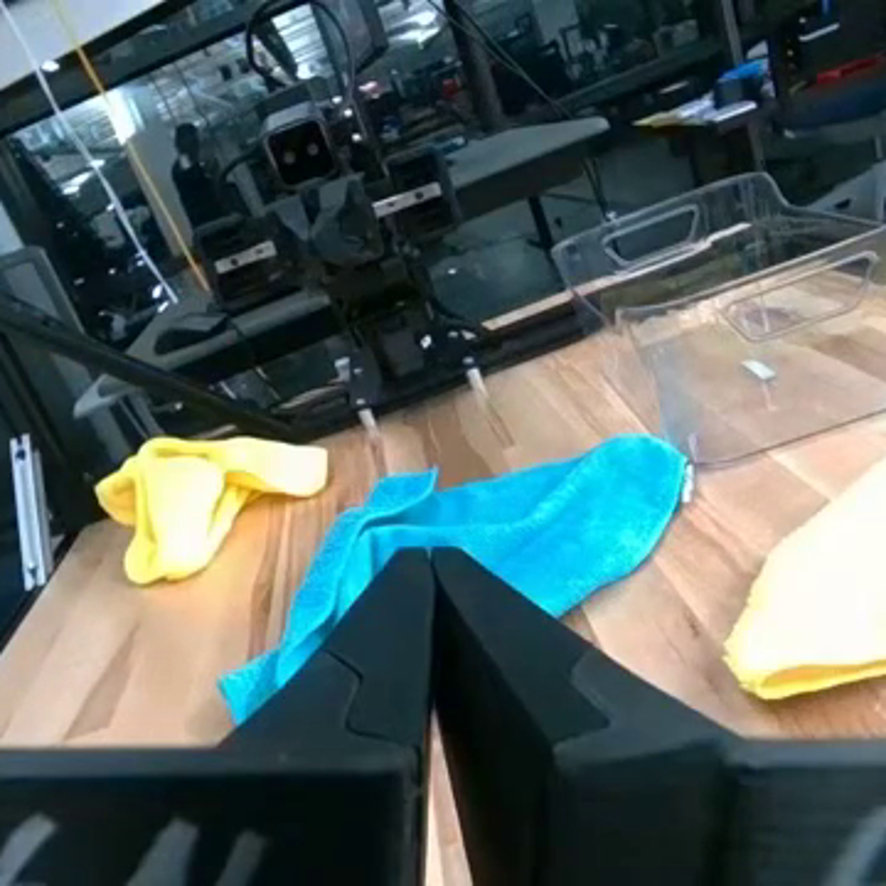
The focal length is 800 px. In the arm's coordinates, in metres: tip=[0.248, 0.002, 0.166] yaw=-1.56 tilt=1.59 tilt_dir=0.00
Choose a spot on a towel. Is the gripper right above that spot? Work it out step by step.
Towel: pixel (559, 525)
Spot straight below the gripper: below the picture
Offset right in the picture: about 0.046 m
Offset up in the picture: about 0.309 m
Picture right, in the arm's axes = (cos(yaw), sin(yaw)) = (cos(-1.56), sin(-1.56)) = (0.011, -1.000)
Picture up, in the arm's axes = (-sin(yaw), cos(yaw)) = (1.000, 0.011)
Move = offset right * picture right + offset up * picture up = 0.046 * (0.011, -1.000) + 0.309 * (1.000, 0.011) = (0.310, -0.043) m
New position = tip + move = (0.248, 0.002) + (0.310, -0.043) = (0.558, -0.041) m
Length of the move = sqrt(0.310^2 + (-0.043)^2) = 0.313 m
Lined up (within 0.02 m)? 0.313 >= 0.02, so no
